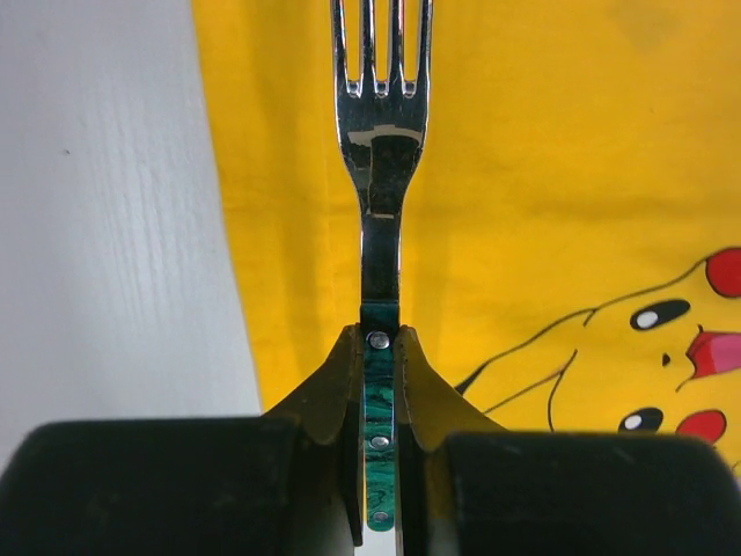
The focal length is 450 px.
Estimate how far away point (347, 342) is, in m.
0.127
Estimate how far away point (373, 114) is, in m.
0.111
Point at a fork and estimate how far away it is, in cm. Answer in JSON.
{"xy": [379, 115], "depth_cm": 11.1}
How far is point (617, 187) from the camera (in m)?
0.206
